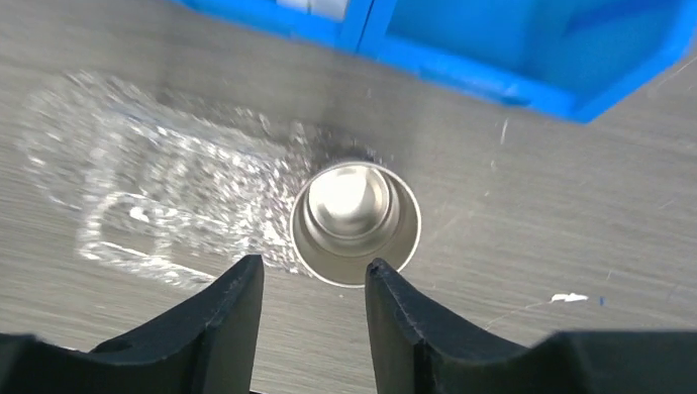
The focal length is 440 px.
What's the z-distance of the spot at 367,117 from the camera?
0.333 m
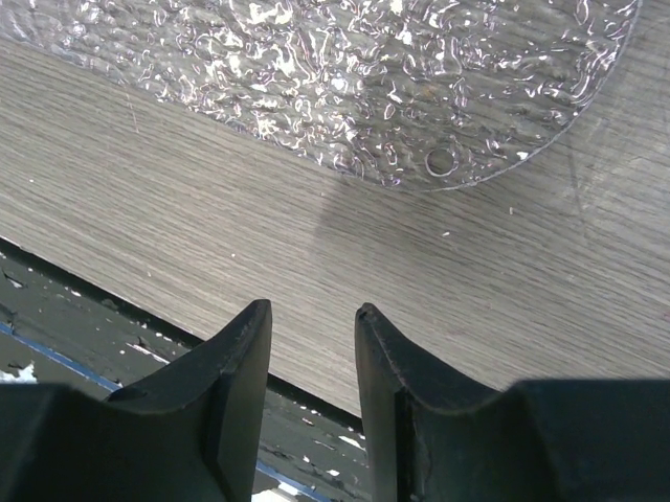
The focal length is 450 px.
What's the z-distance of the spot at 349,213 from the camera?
0.176 m
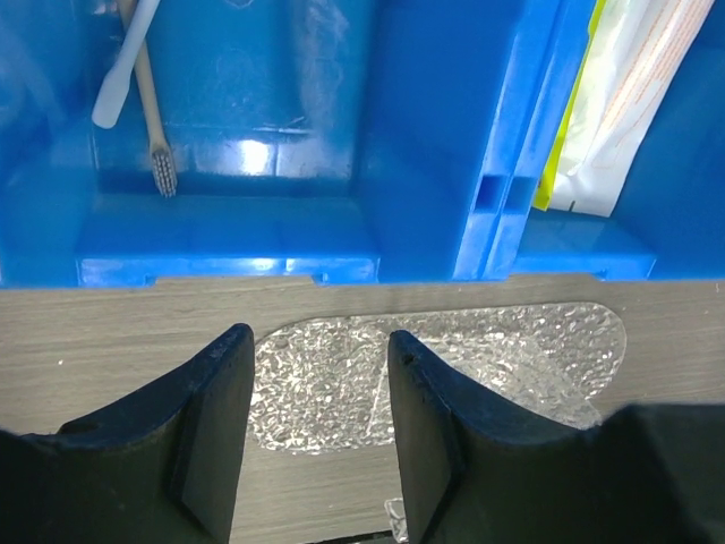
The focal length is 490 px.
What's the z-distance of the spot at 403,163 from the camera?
0.197 m
